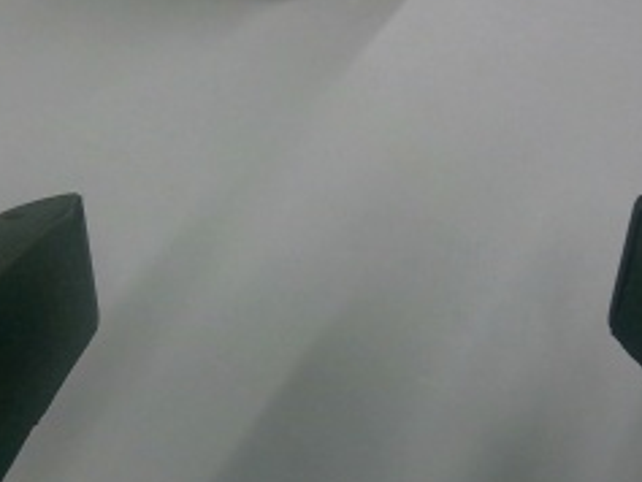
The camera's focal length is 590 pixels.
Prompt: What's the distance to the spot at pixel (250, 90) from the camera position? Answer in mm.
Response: 177 millimeters

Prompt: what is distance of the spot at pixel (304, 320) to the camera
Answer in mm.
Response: 137 millimeters

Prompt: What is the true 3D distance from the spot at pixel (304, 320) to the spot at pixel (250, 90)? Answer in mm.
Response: 78 millimeters

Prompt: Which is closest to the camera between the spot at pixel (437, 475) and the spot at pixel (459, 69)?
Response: the spot at pixel (437, 475)

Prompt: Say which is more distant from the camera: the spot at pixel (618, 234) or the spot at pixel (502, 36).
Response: the spot at pixel (502, 36)

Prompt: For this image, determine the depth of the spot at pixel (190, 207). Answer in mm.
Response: 158 millimeters

